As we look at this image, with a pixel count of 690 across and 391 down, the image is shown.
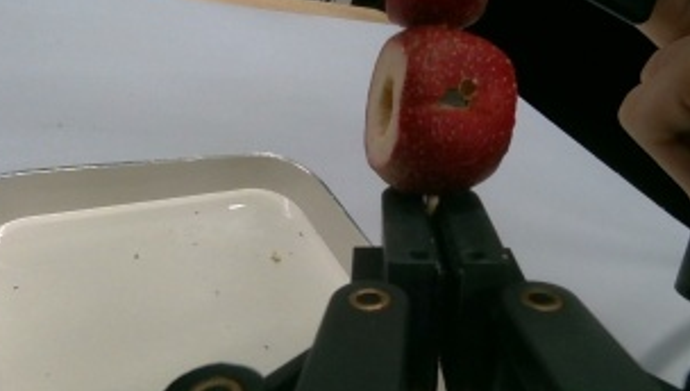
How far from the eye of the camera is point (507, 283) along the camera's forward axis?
0.07m

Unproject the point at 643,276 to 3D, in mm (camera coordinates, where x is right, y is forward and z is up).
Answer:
(201, 320, -54)

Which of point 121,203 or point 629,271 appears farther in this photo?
point 629,271

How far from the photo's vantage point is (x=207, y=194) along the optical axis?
240mm

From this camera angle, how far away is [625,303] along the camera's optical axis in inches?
11.39

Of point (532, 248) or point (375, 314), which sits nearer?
point (375, 314)

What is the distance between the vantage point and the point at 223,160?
0.785 feet

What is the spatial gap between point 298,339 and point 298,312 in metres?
0.01

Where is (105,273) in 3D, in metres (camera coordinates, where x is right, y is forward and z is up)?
(-0.089, 0.189, -0.029)

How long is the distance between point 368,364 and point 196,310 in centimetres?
14.4

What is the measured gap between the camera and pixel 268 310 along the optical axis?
199 mm

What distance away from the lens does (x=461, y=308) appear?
0.07 m

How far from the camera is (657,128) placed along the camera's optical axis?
0.11 m

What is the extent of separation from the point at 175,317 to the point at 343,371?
14.2 cm

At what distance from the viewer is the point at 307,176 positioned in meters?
0.25

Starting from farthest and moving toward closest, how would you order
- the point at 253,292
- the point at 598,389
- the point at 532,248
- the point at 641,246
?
1. the point at 641,246
2. the point at 532,248
3. the point at 253,292
4. the point at 598,389

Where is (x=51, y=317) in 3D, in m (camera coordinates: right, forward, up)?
(-0.098, 0.169, -0.040)

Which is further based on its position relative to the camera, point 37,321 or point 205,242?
point 205,242

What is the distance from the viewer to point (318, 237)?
24.1cm

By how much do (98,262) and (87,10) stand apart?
0.23 meters

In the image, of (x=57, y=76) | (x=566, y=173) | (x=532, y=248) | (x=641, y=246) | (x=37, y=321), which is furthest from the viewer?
(x=566, y=173)

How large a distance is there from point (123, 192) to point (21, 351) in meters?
0.08

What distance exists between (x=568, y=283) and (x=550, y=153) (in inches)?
6.96
